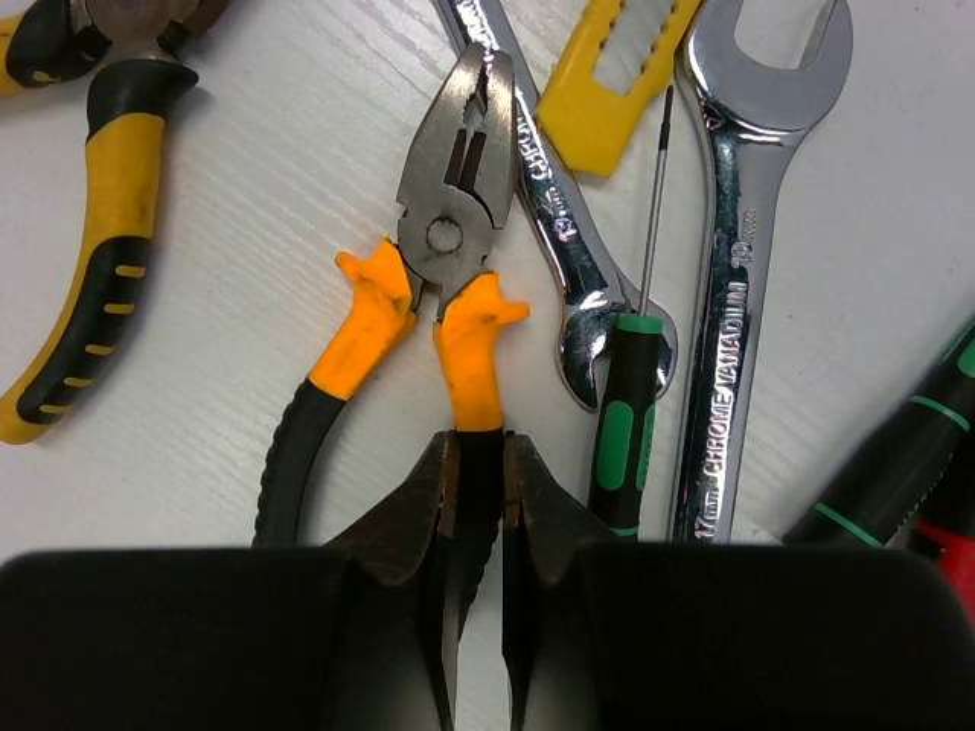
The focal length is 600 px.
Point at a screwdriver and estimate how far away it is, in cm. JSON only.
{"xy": [885, 480], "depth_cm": 14.1}
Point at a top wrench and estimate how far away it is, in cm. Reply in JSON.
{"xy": [759, 110], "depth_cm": 13.3}
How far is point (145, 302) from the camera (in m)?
0.144
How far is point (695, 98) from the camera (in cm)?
13.4
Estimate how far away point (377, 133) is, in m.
0.139
